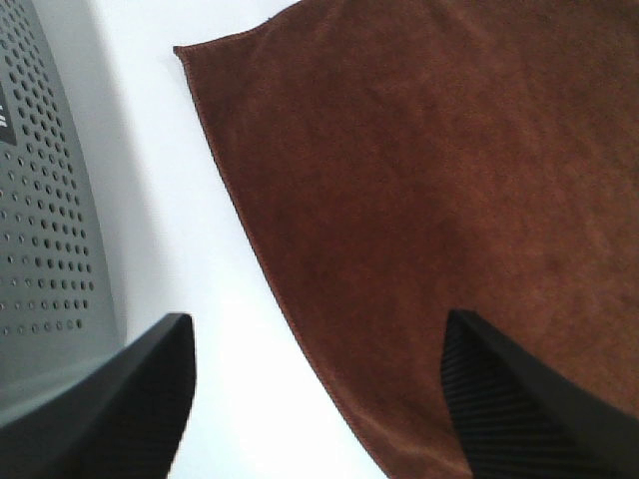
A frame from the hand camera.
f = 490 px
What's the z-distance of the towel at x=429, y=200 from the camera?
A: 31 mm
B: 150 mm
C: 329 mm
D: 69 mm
C
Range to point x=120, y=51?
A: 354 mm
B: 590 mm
A
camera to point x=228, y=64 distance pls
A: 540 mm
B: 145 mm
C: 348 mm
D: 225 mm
C
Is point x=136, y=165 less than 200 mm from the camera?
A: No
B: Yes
A
